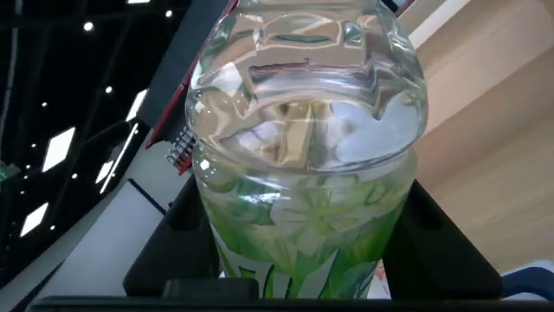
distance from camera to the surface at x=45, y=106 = 2.6 metres
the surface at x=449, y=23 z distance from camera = 0.4 metres
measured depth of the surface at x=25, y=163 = 2.8 metres
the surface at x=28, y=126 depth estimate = 2.6 metres
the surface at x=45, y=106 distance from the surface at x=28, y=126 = 0.2 metres
